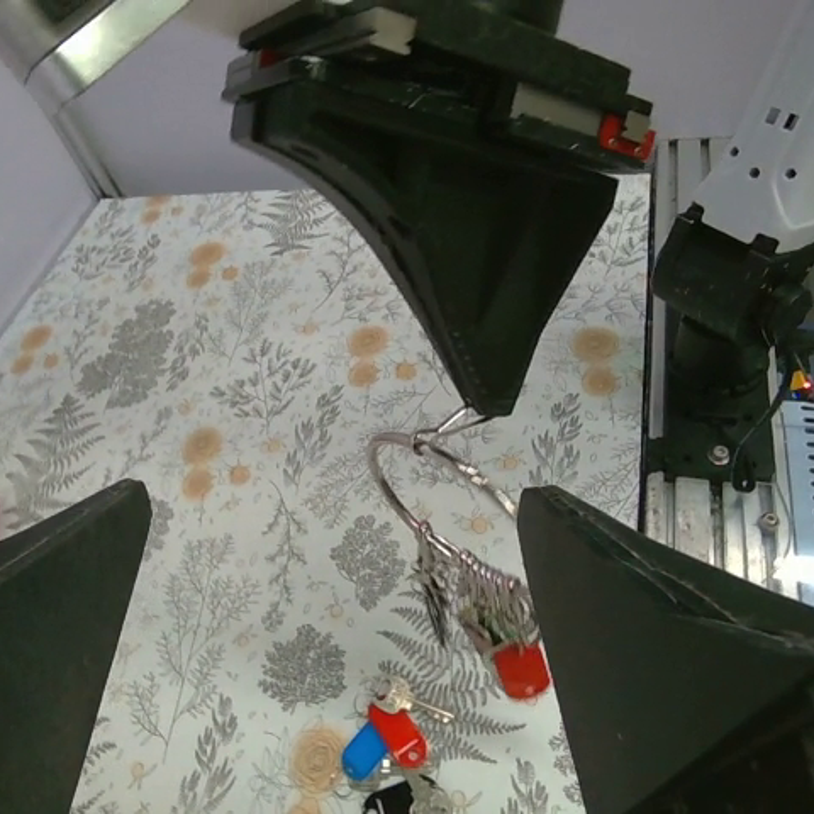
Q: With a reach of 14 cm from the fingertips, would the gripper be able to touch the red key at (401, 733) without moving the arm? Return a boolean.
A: false
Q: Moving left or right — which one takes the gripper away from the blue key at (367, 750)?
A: left
